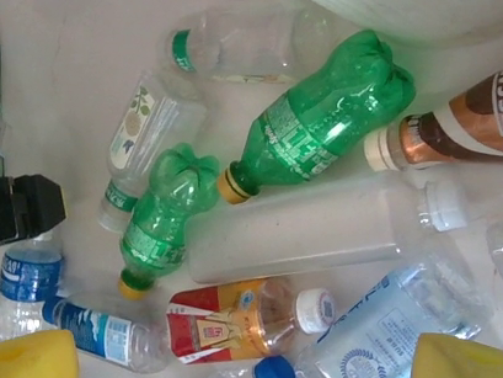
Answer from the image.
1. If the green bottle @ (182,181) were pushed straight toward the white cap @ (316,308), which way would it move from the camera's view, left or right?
Right
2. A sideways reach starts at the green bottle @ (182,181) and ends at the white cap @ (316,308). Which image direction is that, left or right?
Right
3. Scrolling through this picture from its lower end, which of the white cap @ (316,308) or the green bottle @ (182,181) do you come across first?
The white cap
